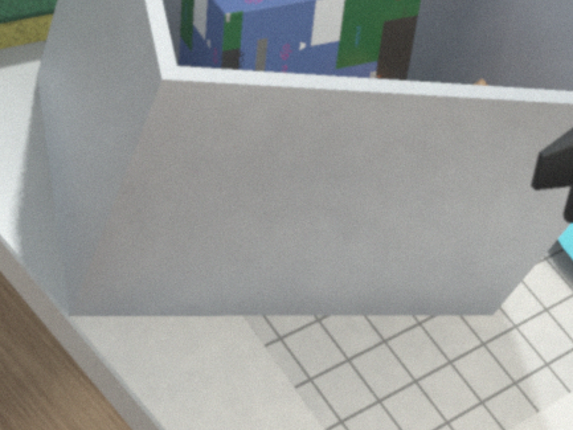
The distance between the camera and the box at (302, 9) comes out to 745 mm.
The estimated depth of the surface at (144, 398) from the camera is 772 mm.
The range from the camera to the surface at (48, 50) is 865 mm.
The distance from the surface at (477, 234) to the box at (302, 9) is 183 mm.
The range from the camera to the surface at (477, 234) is 812 mm.
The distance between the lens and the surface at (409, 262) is 822 mm.
